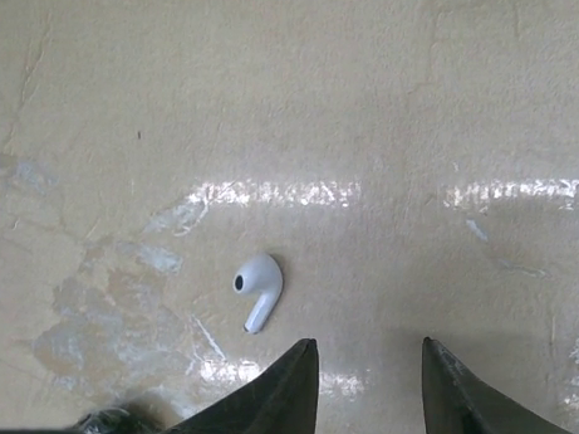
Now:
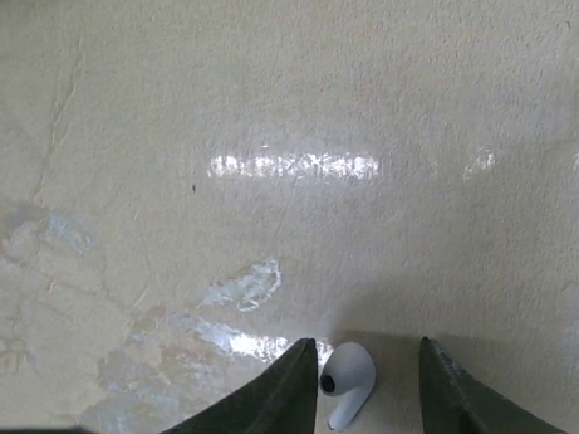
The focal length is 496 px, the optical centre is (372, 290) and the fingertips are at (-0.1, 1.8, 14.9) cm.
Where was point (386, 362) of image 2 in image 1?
[291, 271]
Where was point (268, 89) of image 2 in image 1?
[198, 51]
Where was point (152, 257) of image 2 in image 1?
[103, 193]
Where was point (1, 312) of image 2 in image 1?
out of view
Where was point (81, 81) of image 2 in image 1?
[48, 47]
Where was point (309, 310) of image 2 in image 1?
[231, 231]
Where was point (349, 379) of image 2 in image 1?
[258, 280]
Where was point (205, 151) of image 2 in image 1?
[149, 103]
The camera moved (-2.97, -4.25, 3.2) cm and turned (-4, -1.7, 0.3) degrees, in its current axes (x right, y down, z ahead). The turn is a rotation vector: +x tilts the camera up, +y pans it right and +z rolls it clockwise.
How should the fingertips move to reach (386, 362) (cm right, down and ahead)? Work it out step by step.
Same point in image 1: (291, 271)
Lens distortion: small
Without the rotation = (291, 271) rotated by (4, 1.7, -0.3) degrees = (305, 237)
Parallax in y = 237 - 362 = -125 px
Pixels from centre = 237 - 290 = -53 px
Depth = (focal length * move down - pixels from centre * move ahead) / parallax = (496 * (-4.25) - (-53) * 3.2) / (-125) = (-2108 - (-169.6)) / (-125) = -1938.4 / (-125) = 15.5 cm
Right of the camera = (x - centre x) * depth / focal length = (386 - 372) * 15.5 / 496 = 0.4 cm
Down from the camera = (y - centre y) * depth / focal length = (362 - 290) * 15.5 / 496 = 2.2 cm
Offset = (right, down, depth) - fingertips = (0.4, 2.2, 15.5) - (-0.1, 1.8, 14.9) = (0.5, 0.4, 0.6) cm
Between the fingers? yes
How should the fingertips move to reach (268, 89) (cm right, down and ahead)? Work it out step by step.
Same point in image 1: (198, 51)
Lens distortion: small
Without the rotation = (198, 51) rotated by (4, 1.7, -0.3) degrees = (207, 10)
Parallax in y = 10 - 89 = -79 px
Pixels from centre = 10 - 290 = -280 px
Depth = (focal length * move down - pixels from centre * move ahead) / parallax = (496 * (-4.25) - (-280) * 3.2) / (-79) = (-2108 - (-896)) / (-79) = -1212 / (-79) = 15.3 cm
Right of the camera = (x - centre x) * depth / focal length = (268 - 372) * 15.3 / 496 = -3.2 cm
Down from the camera = (y - centre y) * depth / focal length = (89 - 290) * 15.3 / 496 = -6.2 cm
Offset = (right, down, depth) - fingertips = (-3.2, -6.2, 15.3) - (-0.1, 1.8, 14.9) = (-3.1, -8.0, 0.4) cm
Between the fingers? no
